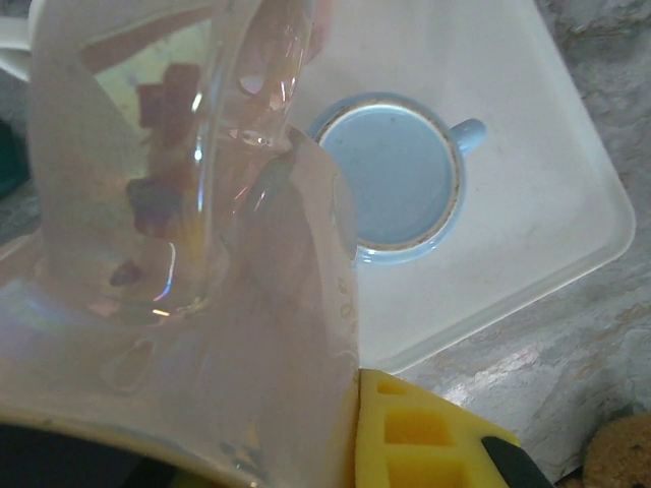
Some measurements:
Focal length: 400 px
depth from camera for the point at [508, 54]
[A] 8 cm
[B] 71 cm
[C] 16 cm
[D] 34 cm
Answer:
[D] 34 cm
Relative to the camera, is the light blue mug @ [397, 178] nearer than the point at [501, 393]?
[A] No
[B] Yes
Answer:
[B] Yes
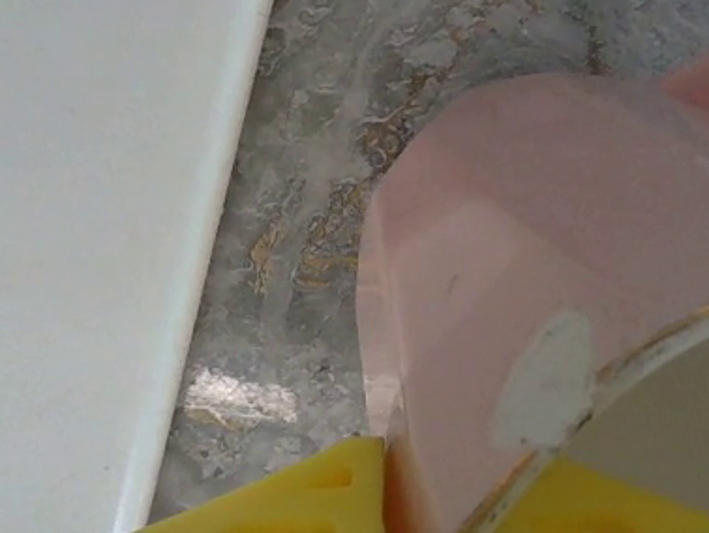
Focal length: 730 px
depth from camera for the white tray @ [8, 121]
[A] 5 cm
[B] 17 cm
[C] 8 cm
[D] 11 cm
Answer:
[B] 17 cm
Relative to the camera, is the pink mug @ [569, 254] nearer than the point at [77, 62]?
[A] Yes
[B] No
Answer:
[A] Yes
